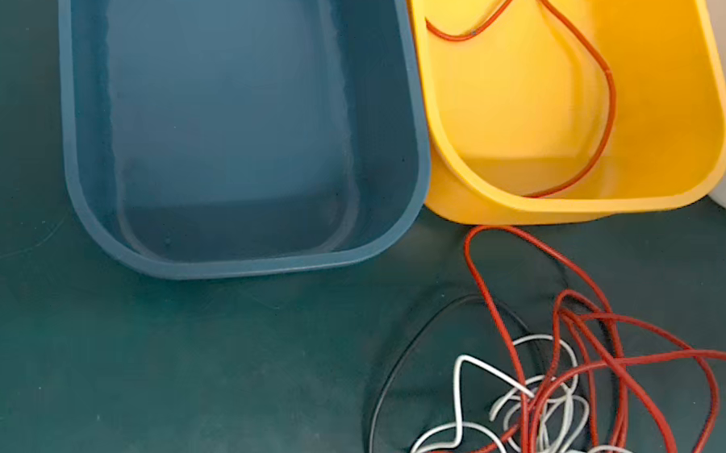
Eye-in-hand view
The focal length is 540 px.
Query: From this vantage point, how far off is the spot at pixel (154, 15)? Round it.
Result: 31 centimetres.
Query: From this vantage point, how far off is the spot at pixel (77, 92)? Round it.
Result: 22 centimetres.
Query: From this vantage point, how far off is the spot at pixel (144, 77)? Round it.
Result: 29 centimetres.
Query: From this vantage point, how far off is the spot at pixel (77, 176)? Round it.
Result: 21 centimetres.
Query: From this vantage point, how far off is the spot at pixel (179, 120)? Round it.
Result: 30 centimetres.
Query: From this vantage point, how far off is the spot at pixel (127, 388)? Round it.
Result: 25 centimetres.
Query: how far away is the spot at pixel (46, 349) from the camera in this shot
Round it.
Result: 24 centimetres.
